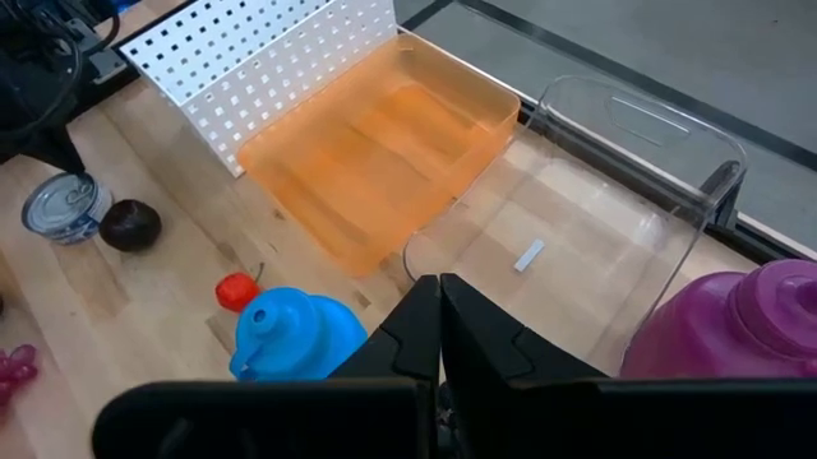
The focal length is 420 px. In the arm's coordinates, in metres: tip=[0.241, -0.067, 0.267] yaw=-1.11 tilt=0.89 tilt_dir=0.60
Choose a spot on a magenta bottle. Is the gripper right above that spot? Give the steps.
Magenta bottle: pixel (733, 330)
Spot straight below the gripper: (474, 413)
Offset right in the image ≈ 0.140 m
Offset up in the image ≈ 0.022 m
Image right, in the arm's axes = (cos(yaw), sin(yaw)) = (cos(-1.11), sin(-1.11)) = (0.445, -0.896)
Image up, in the arm's axes = (-sin(yaw), cos(yaw)) = (0.896, 0.445)
Move = offset right * image right + offset up * image up = 0.140 * (0.445, -0.896) + 0.022 * (0.896, 0.445) = (0.082, -0.116) m
Target = tip + move = (0.241, -0.067) + (0.082, -0.116) = (0.323, -0.183) m
Length of the move = sqrt(0.082^2 + (-0.116)^2) = 0.142 m
Lined up (within 0.02 m)? 0.142 >= 0.02, so no
